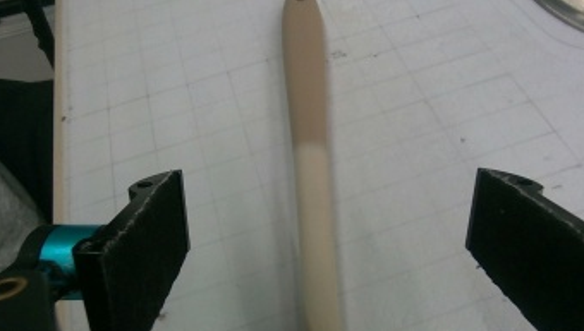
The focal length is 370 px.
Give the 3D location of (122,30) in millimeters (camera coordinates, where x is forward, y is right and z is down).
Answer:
(248, -113, -90)

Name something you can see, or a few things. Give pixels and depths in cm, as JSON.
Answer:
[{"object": "handle", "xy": [311, 143], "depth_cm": 18.6}]

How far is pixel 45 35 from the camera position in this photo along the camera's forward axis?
18.10 inches

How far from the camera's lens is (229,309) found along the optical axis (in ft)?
0.51

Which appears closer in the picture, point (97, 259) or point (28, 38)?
point (97, 259)

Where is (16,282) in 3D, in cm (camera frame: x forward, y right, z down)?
(6.0, -4.6, 1.9)

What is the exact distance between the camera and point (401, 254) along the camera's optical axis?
0.519 feet

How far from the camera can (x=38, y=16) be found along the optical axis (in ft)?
1.45

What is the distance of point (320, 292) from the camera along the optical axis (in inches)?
5.91

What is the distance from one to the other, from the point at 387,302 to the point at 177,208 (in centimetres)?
9.6

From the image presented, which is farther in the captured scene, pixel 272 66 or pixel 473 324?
pixel 272 66

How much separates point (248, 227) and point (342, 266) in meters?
0.05

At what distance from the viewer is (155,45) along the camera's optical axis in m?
0.24

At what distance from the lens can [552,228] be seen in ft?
0.23

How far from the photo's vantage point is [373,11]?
0.23 m

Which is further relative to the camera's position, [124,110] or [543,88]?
[124,110]

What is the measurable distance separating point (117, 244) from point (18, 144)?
1.006 ft

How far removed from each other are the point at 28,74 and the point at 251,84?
128.0 centimetres
